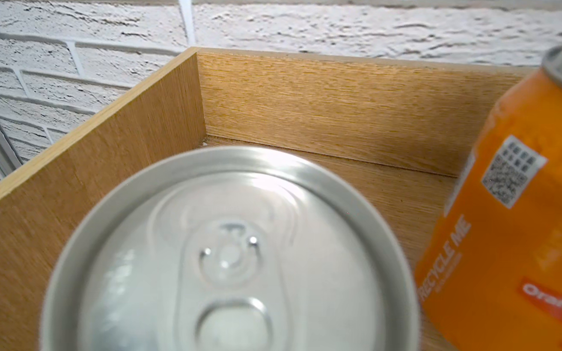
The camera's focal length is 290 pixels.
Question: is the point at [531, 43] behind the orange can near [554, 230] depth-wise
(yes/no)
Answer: Yes.

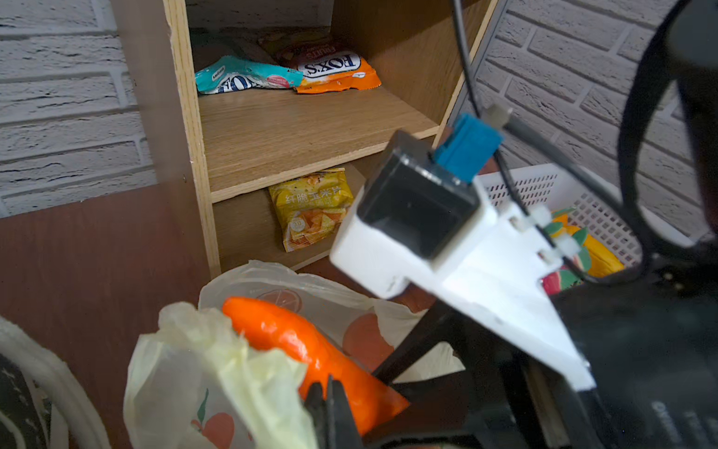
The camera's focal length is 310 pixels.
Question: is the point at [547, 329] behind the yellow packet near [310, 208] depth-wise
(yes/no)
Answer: No.

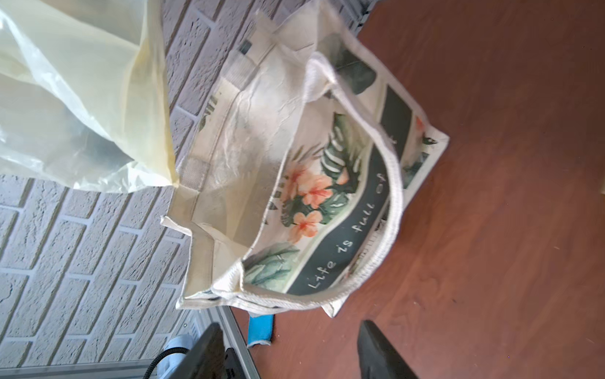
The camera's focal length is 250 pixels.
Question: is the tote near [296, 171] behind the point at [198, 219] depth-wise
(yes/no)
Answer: No.

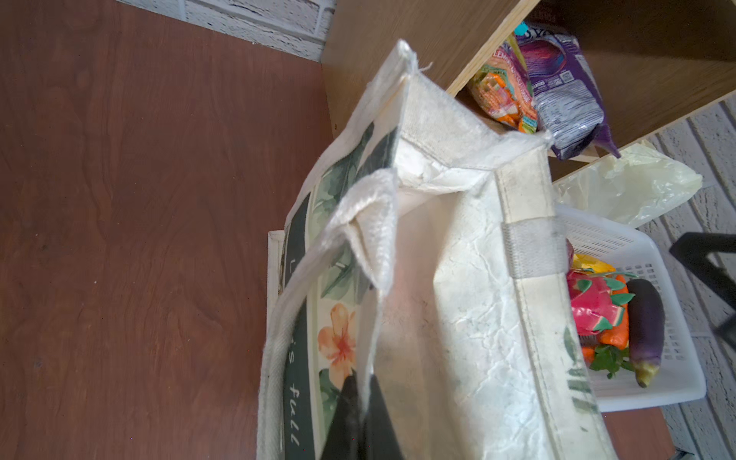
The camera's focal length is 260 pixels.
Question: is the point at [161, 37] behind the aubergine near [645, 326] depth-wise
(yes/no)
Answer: No.

